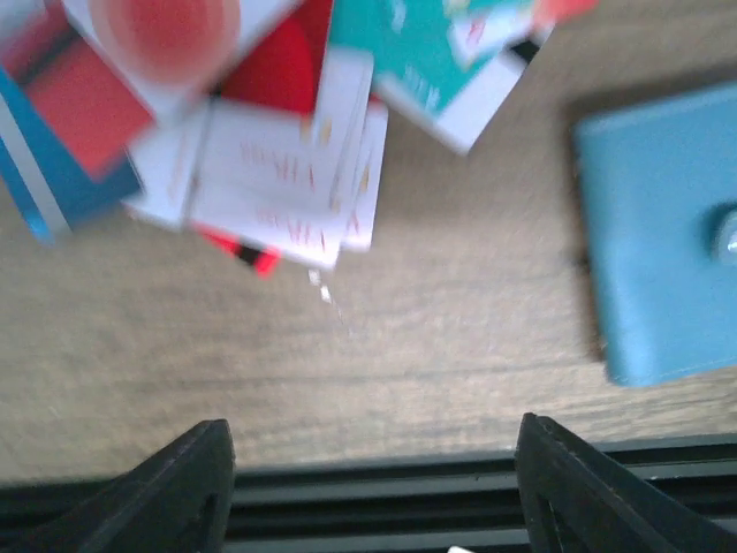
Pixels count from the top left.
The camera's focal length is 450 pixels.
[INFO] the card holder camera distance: 166 mm.
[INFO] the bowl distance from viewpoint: Not in this picture.
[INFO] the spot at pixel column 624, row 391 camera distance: 201 mm.
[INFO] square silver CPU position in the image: Not found.
